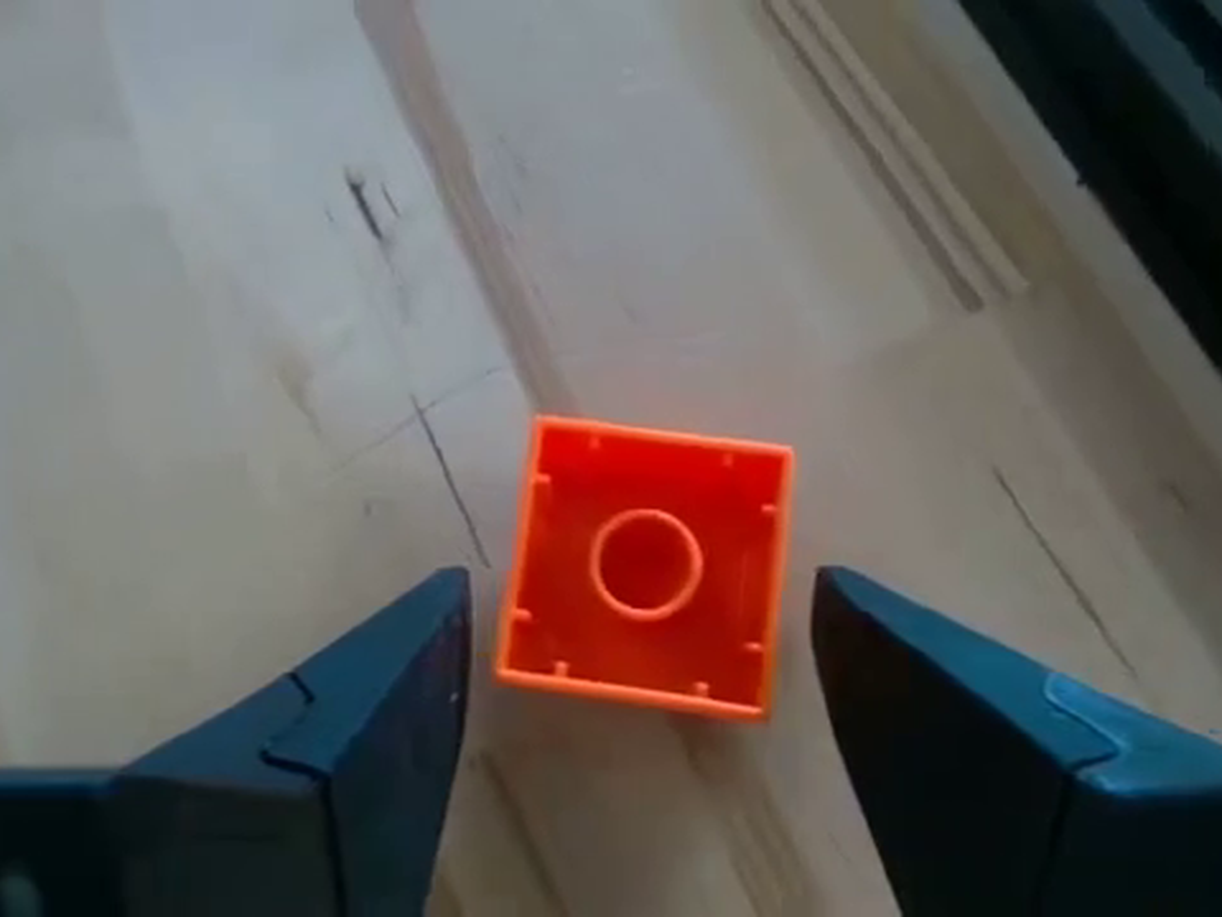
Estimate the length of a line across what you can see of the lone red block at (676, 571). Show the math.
Physical size ~ 3.1 cm
Endpoints: (519, 551), (776, 585)
Apparent size = sqrt((776 - 519)**2 + (585 - 551)**2) = 259 px
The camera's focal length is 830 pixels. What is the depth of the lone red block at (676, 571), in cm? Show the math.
Depth = focal length * physical size / apparent size = 830 * 3.1 / 259 = 9.9 cm
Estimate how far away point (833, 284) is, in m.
0.133
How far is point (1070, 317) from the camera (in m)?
0.129
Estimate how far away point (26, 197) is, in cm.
14.4
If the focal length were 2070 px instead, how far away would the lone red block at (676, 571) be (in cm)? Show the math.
Depth = focal length * physical size / apparent size = 2070 * 3.1 / 259 = 24.8 cm
